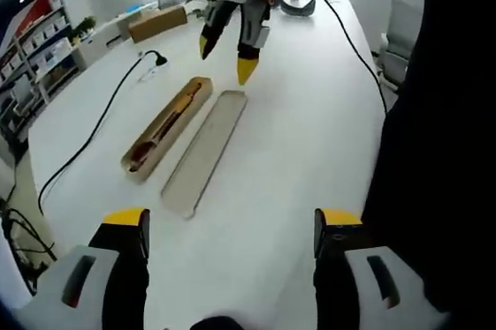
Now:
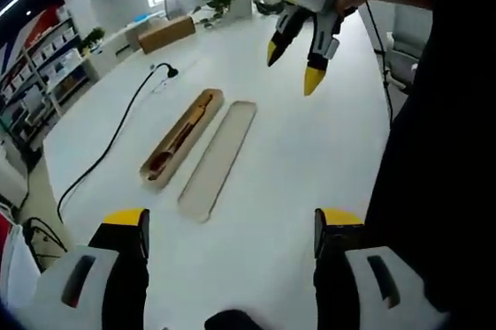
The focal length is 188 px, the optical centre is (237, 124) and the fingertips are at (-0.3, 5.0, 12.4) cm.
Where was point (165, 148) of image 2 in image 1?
[149, 138]
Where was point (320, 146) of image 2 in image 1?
[311, 141]
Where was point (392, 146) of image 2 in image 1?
[386, 145]
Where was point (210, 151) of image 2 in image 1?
[197, 141]
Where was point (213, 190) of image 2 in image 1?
[199, 184]
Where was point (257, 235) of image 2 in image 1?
[246, 233]
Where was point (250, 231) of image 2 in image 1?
[239, 229]
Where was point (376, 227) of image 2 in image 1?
[374, 226]
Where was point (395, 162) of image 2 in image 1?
[391, 161]
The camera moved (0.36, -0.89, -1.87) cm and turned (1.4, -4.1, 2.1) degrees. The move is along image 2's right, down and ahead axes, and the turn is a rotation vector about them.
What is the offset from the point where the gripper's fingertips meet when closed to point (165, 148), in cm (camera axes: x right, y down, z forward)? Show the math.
Same point in image 1: (149, 138)
Lens distortion: small
Without the rotation = (149, 138) rotated by (-1.4, 4.1, -2.1) degrees = (165, 145)
Shift in y = 145 - 148 = -3 px, too small to triangulate
Estimated depth ≈ 32.7 cm
Right of the camera ≈ -13.2 cm
Down from the camera ≈ 4.5 cm
Offset = (right, down, depth) - fingertips = (-13.2, 4.5, 32.7) - (-0.3, 5.0, 12.4) = (-12.9, -0.5, 20.3) cm
Is that point where the fingertips would close? no
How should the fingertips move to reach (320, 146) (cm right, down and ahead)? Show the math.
Same point in image 1: (311, 141)
Lens distortion: too large to triangulate
Estimated depth ≈ 28.2 cm
Right of the camera ≈ 13.5 cm
Down from the camera ≈ 3.5 cm
Offset = (right, down, depth) - fingertips = (13.5, 3.5, 28.2) - (-0.3, 5.0, 12.4) = (13.8, -1.5, 15.8) cm
Is that point where the fingertips would close? no
